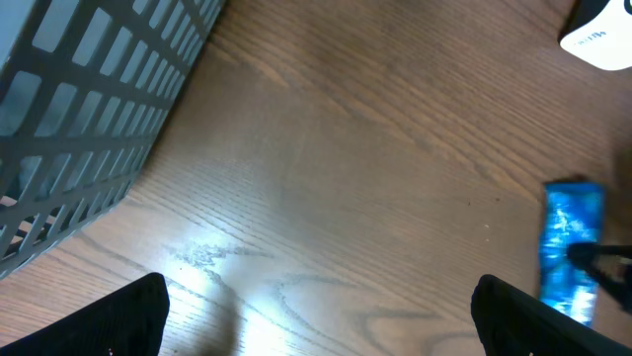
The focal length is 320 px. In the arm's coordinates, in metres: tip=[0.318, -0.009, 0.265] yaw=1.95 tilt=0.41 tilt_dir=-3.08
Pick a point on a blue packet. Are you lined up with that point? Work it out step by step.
Blue packet: at (576, 199)
Where the gripper would land: (284, 192)
Error right in the picture ≈ 0.362 m
Error up in the picture ≈ -0.008 m
Picture right, in the arm's axes = (cos(yaw), sin(yaw)) = (cos(1.95), sin(1.95)) = (-0.370, 0.929)
Picture up, in the arm's axes = (-sin(yaw), cos(yaw)) = (-0.929, -0.370)
Move = error right * picture right + error up * picture up = 0.362 * (-0.370, 0.929) + (-0.008) * (-0.929, -0.370) = (-0.127, 0.339) m
New position = tip + move = (0.318, -0.009) + (-0.127, 0.339) = (0.191, 0.330) m
Length of the move = sqrt((-0.127)^2 + 0.339^2) = 0.362 m
Lined up (within 0.02 m)? 0.362 >= 0.02, so no
